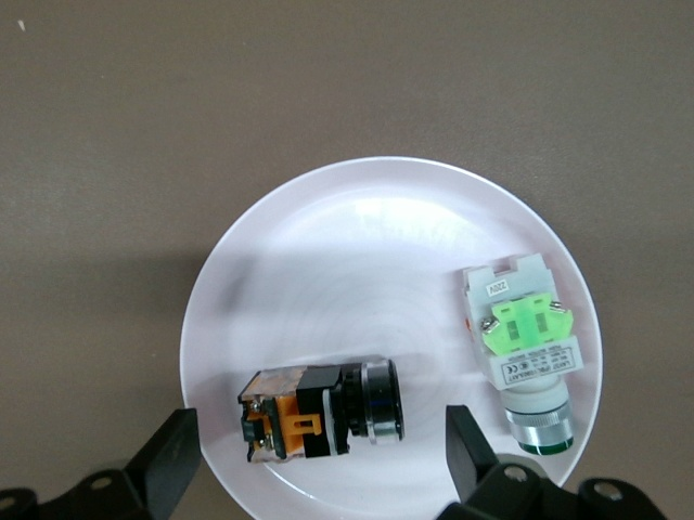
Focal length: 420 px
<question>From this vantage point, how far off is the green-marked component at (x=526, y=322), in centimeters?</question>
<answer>16.8 cm</answer>
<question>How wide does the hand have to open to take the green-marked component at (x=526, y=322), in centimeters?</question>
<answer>1.9 cm</answer>
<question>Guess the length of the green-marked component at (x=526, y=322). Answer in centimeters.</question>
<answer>3.5 cm</answer>
